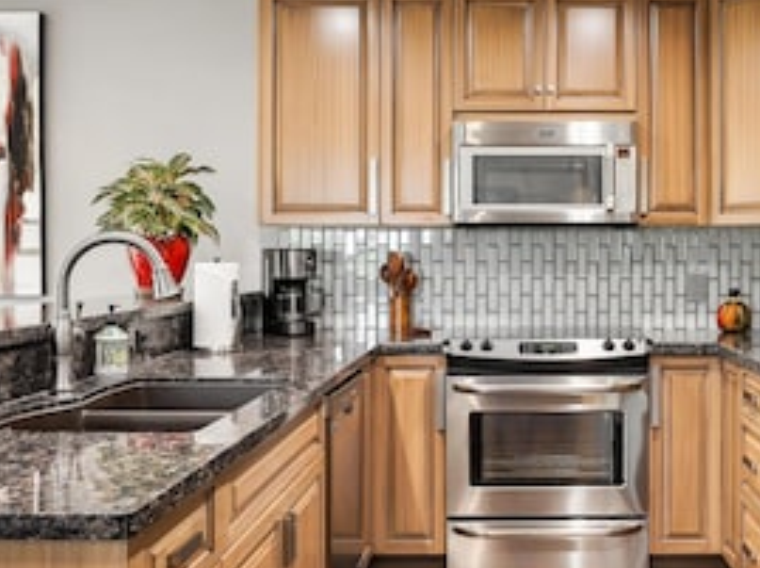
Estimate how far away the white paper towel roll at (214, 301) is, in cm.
338.1
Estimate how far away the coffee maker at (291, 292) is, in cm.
413.3
